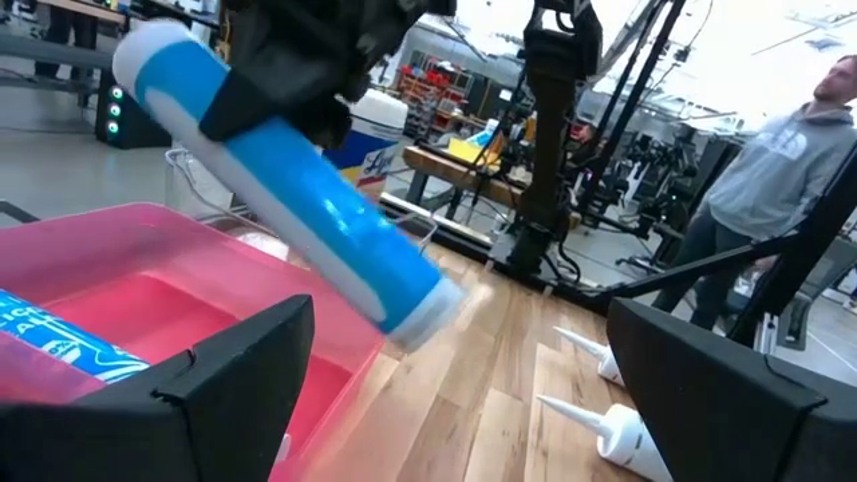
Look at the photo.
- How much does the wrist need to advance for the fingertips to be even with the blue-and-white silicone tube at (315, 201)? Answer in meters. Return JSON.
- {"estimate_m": 0.115}
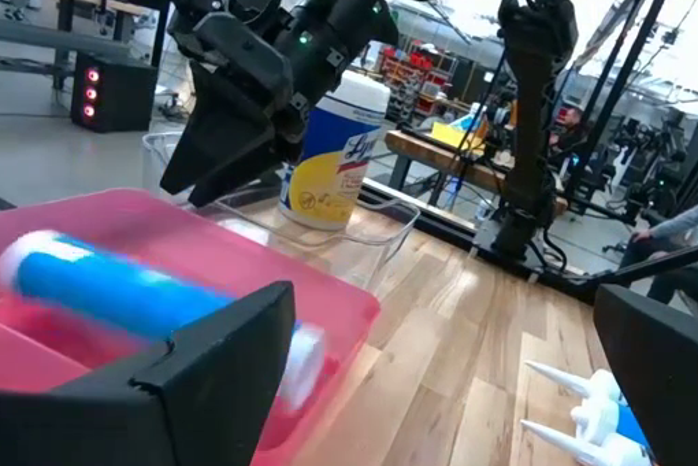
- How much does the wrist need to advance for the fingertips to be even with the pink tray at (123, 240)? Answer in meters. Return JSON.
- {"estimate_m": 0.267}
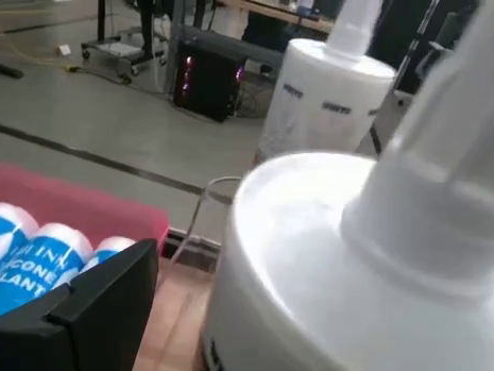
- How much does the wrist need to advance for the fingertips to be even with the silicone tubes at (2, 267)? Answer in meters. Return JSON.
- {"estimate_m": 0.105}
